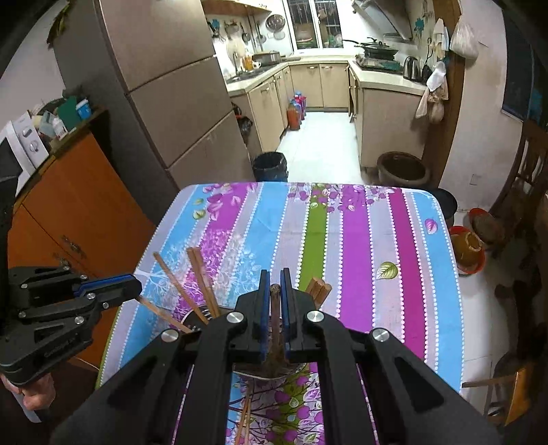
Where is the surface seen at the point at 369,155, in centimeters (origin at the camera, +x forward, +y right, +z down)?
(147.6, 73.5, -55.8)

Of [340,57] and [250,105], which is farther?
[340,57]

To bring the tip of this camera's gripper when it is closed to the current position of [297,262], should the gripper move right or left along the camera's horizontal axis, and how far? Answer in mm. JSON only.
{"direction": "right", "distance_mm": 42}

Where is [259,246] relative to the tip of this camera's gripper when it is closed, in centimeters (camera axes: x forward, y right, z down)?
(32.5, -3.6, 0.8)

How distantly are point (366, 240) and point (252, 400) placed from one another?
38.1cm

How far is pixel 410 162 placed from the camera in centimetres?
124.9

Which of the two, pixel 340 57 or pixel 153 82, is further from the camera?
pixel 340 57

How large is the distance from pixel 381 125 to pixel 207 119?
3.755ft

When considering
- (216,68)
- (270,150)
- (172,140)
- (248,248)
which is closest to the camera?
(248,248)

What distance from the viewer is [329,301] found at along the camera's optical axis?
352 mm

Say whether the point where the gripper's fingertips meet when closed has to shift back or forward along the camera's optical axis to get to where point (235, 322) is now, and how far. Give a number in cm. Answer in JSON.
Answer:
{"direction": "back", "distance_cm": 5.4}

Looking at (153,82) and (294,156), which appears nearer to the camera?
(153,82)

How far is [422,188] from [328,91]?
2.017 m

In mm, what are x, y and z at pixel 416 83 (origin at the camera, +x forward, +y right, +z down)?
(1004, 1032, -1045)

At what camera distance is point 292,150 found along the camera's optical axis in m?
2.062

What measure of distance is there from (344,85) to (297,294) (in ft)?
9.615

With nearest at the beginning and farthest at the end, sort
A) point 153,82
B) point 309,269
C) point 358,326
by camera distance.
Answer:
point 358,326 < point 309,269 < point 153,82

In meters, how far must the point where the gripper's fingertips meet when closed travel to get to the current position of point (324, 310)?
0.256

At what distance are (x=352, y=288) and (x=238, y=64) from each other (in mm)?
2699

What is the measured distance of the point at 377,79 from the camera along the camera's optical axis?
3.453 feet

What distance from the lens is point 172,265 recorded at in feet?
1.529

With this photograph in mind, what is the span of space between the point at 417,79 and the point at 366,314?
171.3cm

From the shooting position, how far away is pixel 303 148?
2.057m

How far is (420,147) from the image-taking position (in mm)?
1245

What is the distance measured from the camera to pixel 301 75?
2240 millimetres

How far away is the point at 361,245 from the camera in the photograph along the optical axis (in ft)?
1.336

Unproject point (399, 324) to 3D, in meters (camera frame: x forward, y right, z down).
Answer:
(0.293, 0.217, 0.172)
